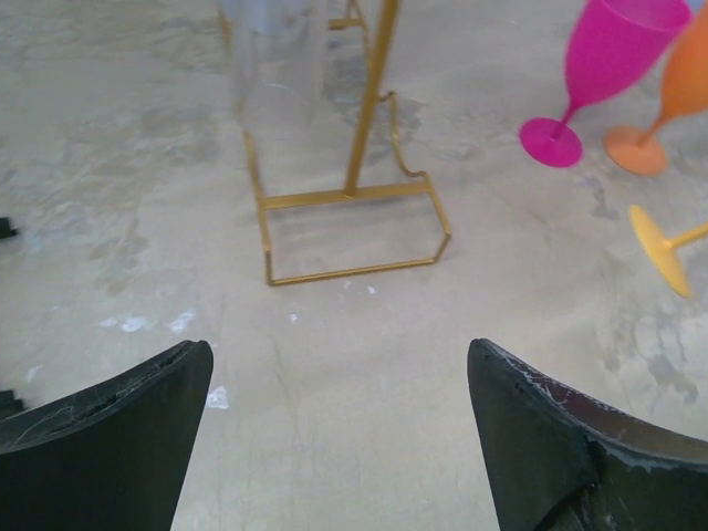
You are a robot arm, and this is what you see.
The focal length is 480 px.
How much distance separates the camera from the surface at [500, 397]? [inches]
4.5 inches
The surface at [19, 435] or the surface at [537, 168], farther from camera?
the surface at [537, 168]
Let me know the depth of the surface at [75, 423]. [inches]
3.2 inches
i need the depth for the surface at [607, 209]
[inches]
19.3 inches
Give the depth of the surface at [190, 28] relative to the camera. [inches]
21.8 inches
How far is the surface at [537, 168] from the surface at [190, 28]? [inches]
16.7 inches
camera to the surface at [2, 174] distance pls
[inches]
16.7 inches
